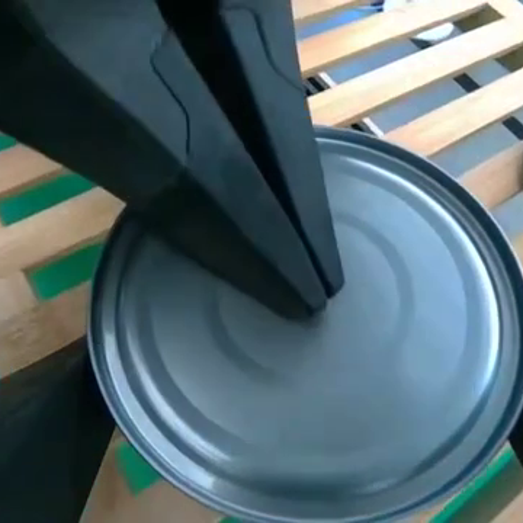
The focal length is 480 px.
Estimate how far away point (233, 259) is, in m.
0.086
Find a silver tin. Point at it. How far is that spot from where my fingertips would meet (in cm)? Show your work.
Where the fingertips would meet: pixel (305, 344), depth ≈ 10.9 cm
Silver tin: pixel (330, 419), depth ≈ 8.4 cm
Ahead = object depth − fingertip depth = 8.4 − 10.9 = -2.5 cm
Right of the fingertips ≈ 0.2 cm
Down from the fingertips ≈ 0.9 cm
Total distance = √(ahead² + right² + down²) = √((-2.5)² + 0.2² + 0.9²) = 2.7 cm
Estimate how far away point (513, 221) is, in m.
0.158
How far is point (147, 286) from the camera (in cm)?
9.4
